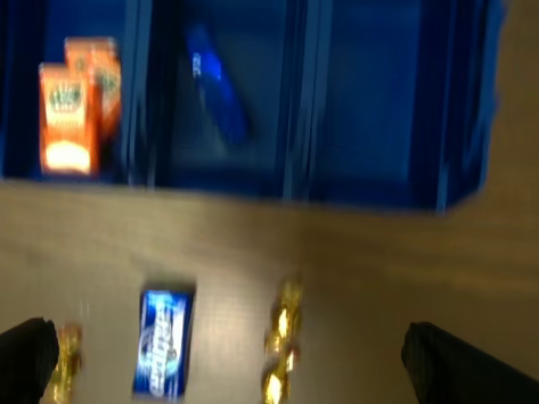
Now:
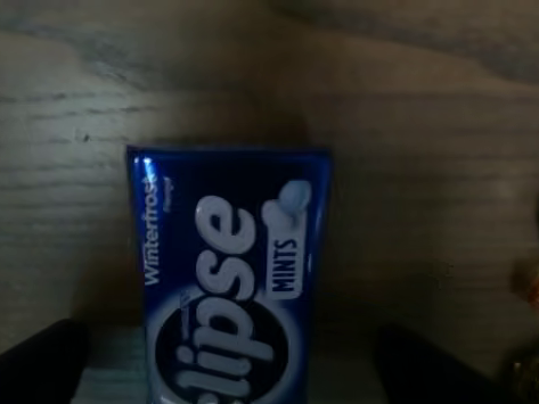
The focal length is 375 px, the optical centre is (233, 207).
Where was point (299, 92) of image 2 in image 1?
[194, 276]
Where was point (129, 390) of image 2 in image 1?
on the gripper
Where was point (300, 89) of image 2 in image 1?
[195, 275]
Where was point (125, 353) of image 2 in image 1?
on the gripper
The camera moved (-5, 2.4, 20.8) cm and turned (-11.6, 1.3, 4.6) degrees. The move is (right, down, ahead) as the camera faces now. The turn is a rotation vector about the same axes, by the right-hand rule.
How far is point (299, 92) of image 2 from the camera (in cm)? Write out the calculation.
Match in image 1: (194, 276)
Lens distortion: small
Without the rotation = (194, 276) rotated by (11.6, -1.3, -4.6) degrees = (189, 203)
Parallax in y = 203 - 92 = 111 px
Pixels from centre = 203 - 207 = -4 px
Depth = (focal length * move down - pixels from centre * move ahead) / parallax = (375 * 2.4 - (-4) * 20.8) / 111 = (900 - (-83.2)) / 111 = 983.2 / 111 = 8.9 cm
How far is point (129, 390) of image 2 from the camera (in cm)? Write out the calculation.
Match in image 1: it moves with the camera, so can't triangulate
Estimated depth ~ 7.3 cm
